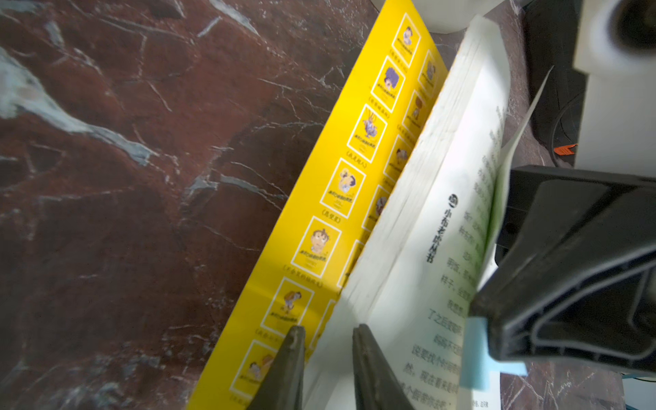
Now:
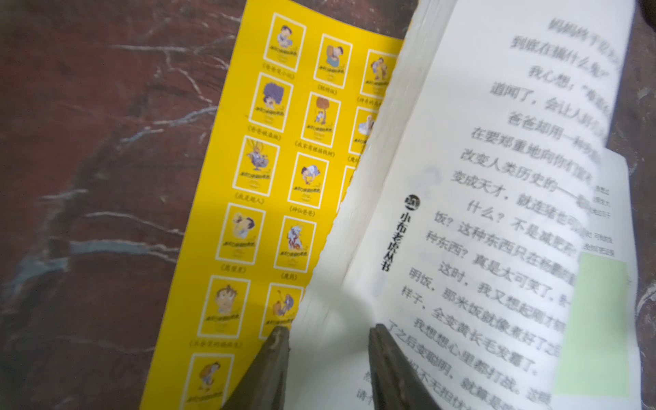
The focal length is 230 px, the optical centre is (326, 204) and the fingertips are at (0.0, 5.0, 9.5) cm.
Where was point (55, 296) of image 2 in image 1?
[208, 203]
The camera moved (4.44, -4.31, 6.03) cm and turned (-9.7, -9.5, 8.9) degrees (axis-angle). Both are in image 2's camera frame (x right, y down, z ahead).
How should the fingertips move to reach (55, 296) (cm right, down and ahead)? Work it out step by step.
Same point in image 1: (208, 203)
Lens distortion: small
Without the rotation = (208, 203) rotated by (9.7, 9.5, -8.9) degrees = (250, 180)
Shift in x = 250 - 55 = 195 px
Pixels from centre = 250 - 326 = -76 px
Depth = (focal length · move right - pixels from centre · move ahead) / shift = (230 · 4.44 - (-76) · 6.03) / 195 = (1021.2 - (-458.28)) / 195 = 1479.48 / 195 = 7.6 cm
Right of the camera = (x - centre x) · depth / focal length = (55 - 326) · 7.6 / 230 = -9.0 cm
Down from the camera = (y - centre y) · depth / focal length = (296 - 204) · 7.6 / 230 = 3.0 cm
Offset = (right, down, depth) - fingertips = (-9.0, 3.0, 7.6) - (0.0, 5.0, 9.5) = (-9.0, -2.0, -1.9) cm
Between the fingers? no
